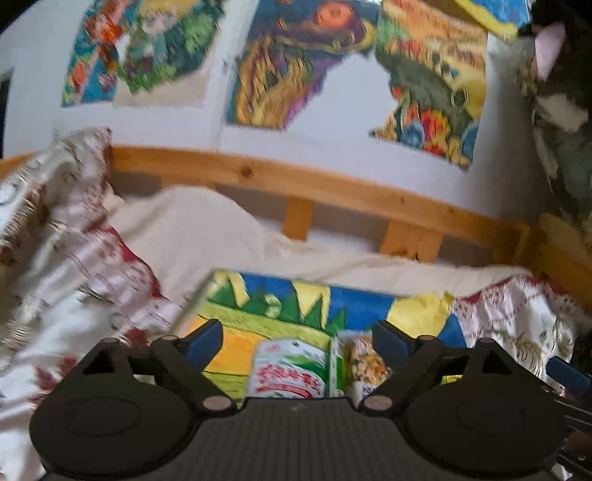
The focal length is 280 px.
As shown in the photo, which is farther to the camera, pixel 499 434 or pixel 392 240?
pixel 392 240

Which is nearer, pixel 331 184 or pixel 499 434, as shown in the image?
pixel 499 434

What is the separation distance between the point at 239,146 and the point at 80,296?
40.4 centimetres

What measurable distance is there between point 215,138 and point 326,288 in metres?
0.38

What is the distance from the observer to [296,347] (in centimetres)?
30.8

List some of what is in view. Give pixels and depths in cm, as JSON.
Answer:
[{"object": "wooden bed rail", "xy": [296, 181], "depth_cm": 47.1}, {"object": "red-and-white patterned quilt", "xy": [74, 267], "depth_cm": 28.0}, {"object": "cream sheet", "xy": [207, 225], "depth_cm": 43.1}]

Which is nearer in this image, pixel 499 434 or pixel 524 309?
pixel 499 434

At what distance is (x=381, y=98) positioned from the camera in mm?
459

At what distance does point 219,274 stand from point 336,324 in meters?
0.18

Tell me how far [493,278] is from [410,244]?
0.579 ft

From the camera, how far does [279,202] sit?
49.3cm

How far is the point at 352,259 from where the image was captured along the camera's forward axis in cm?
46.0

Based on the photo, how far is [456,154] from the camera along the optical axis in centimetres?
48.3

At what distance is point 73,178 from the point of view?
335 millimetres

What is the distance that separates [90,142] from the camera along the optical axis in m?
0.38

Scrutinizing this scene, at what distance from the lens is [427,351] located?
8.7 centimetres

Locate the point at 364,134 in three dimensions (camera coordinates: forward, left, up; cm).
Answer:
(49.0, -12.9, 24.2)

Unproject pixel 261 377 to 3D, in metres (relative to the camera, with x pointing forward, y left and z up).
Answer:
(0.265, 0.038, -0.125)
